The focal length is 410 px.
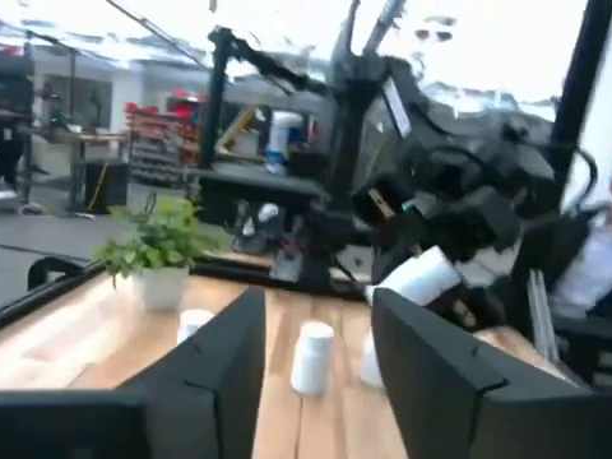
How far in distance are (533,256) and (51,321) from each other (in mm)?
797

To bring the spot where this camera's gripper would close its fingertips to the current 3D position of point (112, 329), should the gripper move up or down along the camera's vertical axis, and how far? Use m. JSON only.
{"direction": "down", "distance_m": 0.114}

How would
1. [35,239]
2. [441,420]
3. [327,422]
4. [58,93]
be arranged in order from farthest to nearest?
[58,93]
[35,239]
[327,422]
[441,420]

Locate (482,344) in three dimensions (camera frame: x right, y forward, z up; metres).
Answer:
(0.031, 0.074, -0.020)

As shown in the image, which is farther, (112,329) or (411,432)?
(112,329)

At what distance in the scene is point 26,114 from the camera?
3.43 meters

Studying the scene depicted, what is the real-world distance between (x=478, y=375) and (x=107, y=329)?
56.2cm

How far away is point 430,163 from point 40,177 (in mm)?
4084

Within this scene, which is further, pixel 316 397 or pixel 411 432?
pixel 316 397

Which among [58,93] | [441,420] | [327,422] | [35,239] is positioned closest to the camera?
[441,420]

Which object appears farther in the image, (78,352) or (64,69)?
(64,69)

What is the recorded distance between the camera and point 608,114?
279.5 cm

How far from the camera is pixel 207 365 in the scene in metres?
0.06

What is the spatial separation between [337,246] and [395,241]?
1.152 ft

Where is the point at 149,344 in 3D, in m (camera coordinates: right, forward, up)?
(-0.200, 0.514, -0.148)

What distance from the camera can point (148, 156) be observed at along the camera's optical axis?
3.86 m

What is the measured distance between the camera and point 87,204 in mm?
3460

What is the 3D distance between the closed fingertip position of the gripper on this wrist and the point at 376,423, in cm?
39.3

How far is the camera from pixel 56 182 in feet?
11.93

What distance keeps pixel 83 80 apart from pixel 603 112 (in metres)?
4.19

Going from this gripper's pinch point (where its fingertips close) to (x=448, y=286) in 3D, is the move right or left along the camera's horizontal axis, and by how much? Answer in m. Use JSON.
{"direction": "right", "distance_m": 0.114}

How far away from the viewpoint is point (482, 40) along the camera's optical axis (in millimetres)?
3562

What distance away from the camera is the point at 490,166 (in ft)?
1.29

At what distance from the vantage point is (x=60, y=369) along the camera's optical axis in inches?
17.04

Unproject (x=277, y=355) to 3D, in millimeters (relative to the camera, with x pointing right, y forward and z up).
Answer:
(-39, 553, -169)

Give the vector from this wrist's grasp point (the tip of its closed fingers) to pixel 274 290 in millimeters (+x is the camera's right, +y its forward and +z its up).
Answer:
(-62, 648, -92)

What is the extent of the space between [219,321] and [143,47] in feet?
14.62
